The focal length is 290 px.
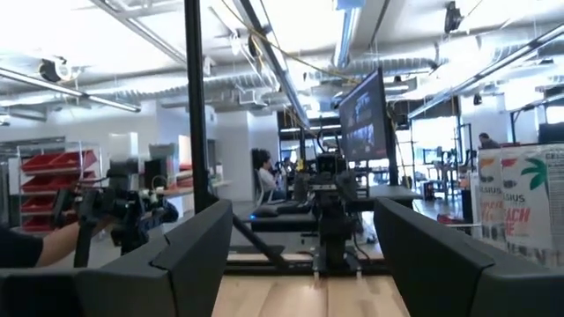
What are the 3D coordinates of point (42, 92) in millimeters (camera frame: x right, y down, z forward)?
(-4129, -1177, 4943)

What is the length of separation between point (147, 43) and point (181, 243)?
14.808 ft

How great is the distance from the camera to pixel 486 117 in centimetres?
489.4

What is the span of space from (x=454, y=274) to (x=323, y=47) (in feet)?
14.301

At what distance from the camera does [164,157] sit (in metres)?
2.590

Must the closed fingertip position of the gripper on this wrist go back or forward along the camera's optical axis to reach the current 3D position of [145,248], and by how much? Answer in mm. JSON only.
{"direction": "back", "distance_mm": 42}

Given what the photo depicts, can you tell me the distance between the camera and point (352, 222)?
2.418ft

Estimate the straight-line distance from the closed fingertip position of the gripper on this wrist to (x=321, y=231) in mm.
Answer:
659

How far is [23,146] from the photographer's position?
5.148 m

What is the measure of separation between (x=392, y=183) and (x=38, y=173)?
5319 millimetres

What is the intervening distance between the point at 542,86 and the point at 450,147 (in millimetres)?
1651

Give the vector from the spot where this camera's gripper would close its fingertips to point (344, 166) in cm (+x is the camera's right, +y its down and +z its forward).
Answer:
(13.3, -0.4, 53.5)

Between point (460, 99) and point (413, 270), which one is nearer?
point (413, 270)

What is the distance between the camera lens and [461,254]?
6.4 cm

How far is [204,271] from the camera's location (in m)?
0.077

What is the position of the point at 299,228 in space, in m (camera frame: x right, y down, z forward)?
(0.081, 0.289, 1.220)

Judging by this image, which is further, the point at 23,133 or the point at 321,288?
the point at 23,133

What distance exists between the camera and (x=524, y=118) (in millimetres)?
4705

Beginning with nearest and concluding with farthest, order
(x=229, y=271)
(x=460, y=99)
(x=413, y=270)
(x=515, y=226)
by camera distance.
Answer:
(x=413, y=270) → (x=515, y=226) → (x=229, y=271) → (x=460, y=99)

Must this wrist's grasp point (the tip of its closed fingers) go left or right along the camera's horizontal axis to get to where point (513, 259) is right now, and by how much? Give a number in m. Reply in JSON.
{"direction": "right", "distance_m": 0.041}

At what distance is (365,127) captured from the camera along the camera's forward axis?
1370 mm

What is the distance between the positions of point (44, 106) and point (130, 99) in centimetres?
175.4

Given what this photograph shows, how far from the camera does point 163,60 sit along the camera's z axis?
4.354 metres

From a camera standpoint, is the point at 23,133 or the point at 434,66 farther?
the point at 23,133

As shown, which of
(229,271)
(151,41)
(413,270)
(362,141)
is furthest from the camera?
(151,41)

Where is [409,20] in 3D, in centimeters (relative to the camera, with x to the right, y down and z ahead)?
(161.5, -174.6, 355.3)

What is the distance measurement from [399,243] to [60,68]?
5.369 m
